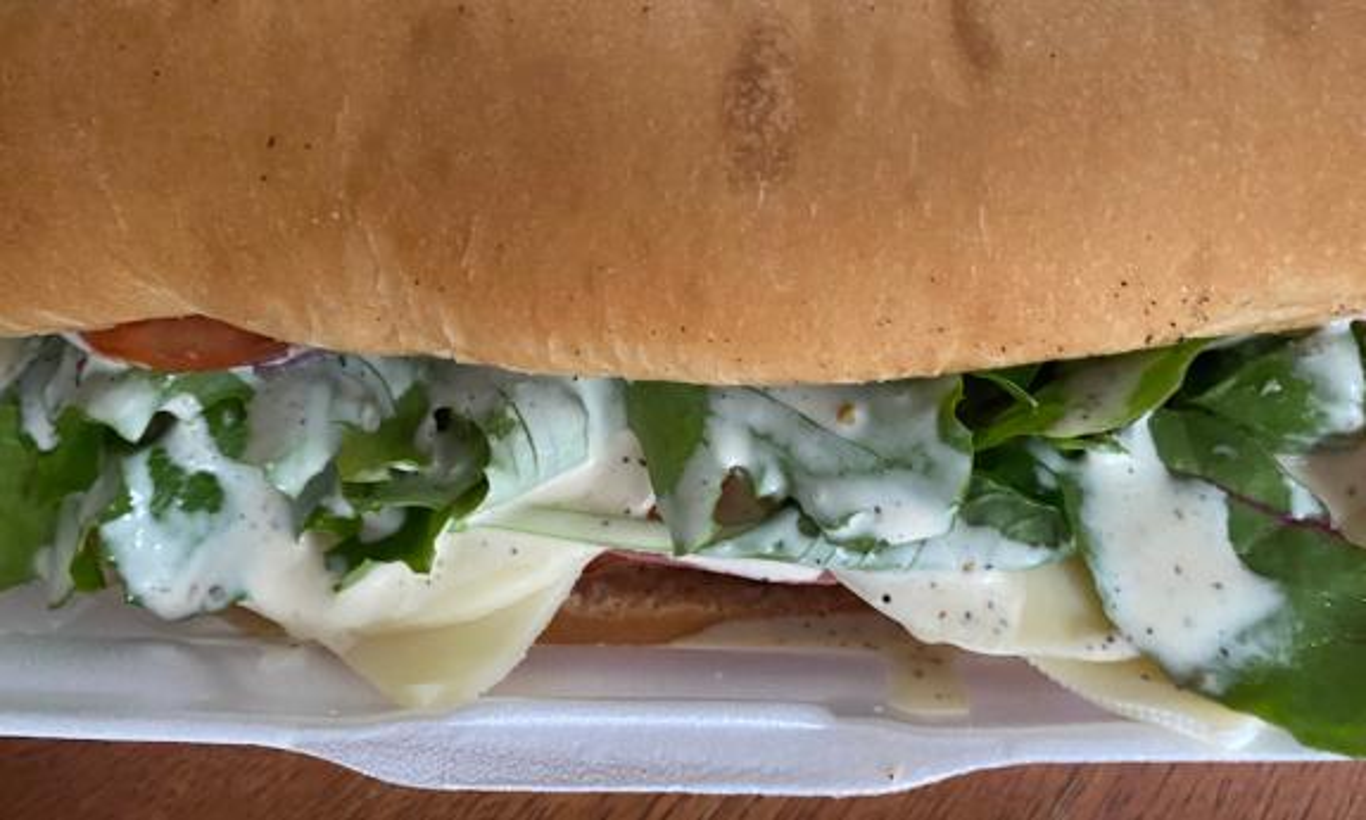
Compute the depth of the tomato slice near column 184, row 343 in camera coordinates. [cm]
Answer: About 32.9 cm
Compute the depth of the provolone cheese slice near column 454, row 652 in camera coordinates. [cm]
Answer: About 36.4 cm
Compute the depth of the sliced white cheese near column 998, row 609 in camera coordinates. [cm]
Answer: About 36.0 cm
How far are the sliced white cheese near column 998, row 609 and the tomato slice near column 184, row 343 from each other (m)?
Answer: About 0.123 m
